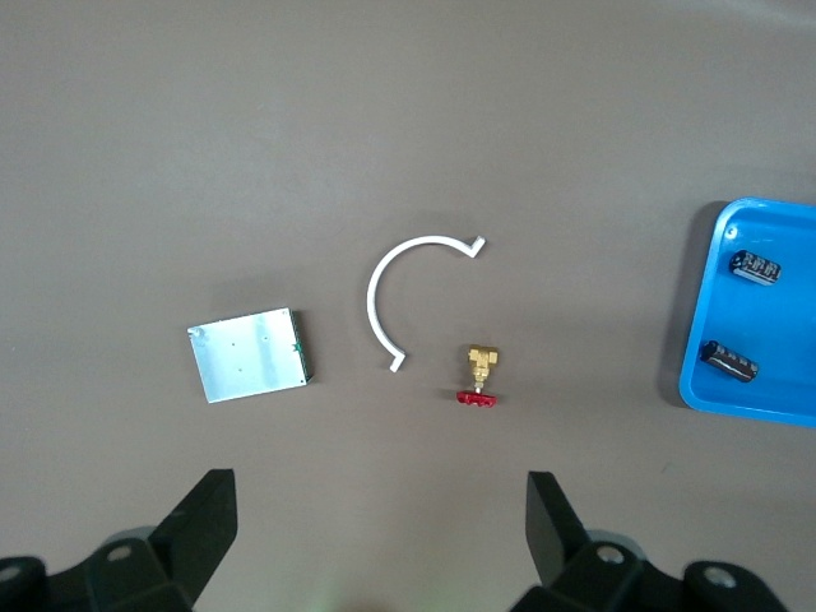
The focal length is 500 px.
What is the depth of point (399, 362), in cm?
62.2
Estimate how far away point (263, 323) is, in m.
0.602
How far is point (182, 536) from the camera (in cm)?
11.7
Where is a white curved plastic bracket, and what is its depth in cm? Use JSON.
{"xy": [472, 249], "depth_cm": 59.8}
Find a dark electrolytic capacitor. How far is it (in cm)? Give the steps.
Location: (715, 353)
Edge pixels: (703, 347), (755, 376)
Size in pixels = sqrt((755 - 703)^2 + (376 - 347)^2) = 60 px
Physical size: about 6.9 cm
Depth = focal length * physical size / size in pixels = 500 * 6.9 / 60 = 57.5 cm
